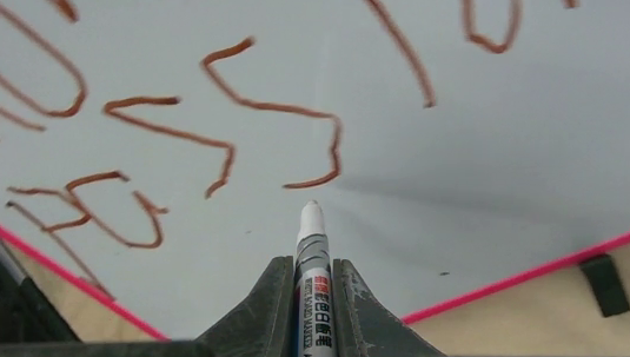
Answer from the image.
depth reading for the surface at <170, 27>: 17.3 cm
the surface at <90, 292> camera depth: 26.9 cm
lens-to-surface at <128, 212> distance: 22.9 cm
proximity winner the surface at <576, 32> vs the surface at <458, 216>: The surface at <576, 32>
